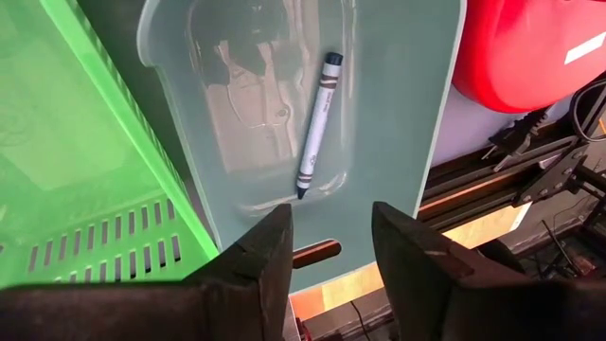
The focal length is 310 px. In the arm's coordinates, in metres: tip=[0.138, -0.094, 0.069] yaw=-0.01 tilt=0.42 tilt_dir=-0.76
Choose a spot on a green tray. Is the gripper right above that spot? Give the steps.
Green tray: at (101, 225)
Spot straight below the gripper: (276, 121)
Offset right in the image ~ -0.100 m
Offset up in the image ~ -0.041 m
Image right, in the arm's axes = (cos(yaw), sin(yaw)) = (cos(-0.01), sin(-0.01)) = (1.000, -0.010)
Image up, in the arm's axes = (-sin(yaw), cos(yaw)) = (0.010, 1.000)
Move = offset right * image right + offset up * image up = -0.100 * (1.000, -0.010) + (-0.041) * (0.010, 1.000) = (-0.100, -0.040) m
Goal = tip + move = (0.138, -0.094) + (-0.100, -0.040) = (0.038, -0.134) m
Distance to move = sqrt((-0.100)**2 + (-0.040)**2) = 0.108 m
Lined up (within 0.02 m)? 0.108 >= 0.02, so no
